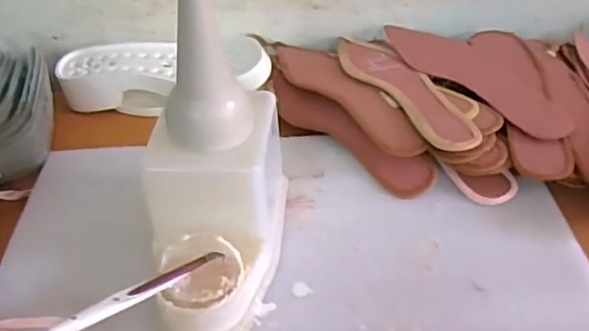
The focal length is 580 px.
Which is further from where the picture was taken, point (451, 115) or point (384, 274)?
point (451, 115)

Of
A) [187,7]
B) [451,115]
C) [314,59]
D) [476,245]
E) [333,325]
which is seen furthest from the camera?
[314,59]

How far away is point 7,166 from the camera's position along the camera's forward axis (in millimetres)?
592

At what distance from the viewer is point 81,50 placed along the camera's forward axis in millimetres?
723

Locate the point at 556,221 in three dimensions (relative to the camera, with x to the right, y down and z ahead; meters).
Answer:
(0.240, 0.052, 0.532)

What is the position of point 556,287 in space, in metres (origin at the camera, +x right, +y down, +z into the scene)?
(0.214, 0.099, 0.473)

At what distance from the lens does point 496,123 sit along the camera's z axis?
1.923 ft

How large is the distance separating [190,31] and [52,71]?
0.342m

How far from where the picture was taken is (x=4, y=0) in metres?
0.690

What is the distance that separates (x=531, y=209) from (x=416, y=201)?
105mm

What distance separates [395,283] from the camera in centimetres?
48.8

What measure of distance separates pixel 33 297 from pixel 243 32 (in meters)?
0.394

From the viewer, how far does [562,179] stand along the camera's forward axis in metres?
0.547

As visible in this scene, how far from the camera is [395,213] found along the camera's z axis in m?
0.549

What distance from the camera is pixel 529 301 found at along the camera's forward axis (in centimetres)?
46.6

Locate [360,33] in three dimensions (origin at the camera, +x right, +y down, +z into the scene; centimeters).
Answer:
(8.4, -17.0, 74.6)

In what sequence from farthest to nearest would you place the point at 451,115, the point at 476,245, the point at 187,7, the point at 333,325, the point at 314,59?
the point at 314,59
the point at 451,115
the point at 476,245
the point at 333,325
the point at 187,7

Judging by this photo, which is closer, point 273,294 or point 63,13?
point 273,294

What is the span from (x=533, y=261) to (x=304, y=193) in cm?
21.7

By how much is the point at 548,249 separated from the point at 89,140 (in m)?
0.514

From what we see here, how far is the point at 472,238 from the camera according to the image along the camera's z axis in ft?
1.700

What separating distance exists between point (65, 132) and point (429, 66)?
42.9 centimetres

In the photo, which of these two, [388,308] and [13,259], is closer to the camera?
[388,308]
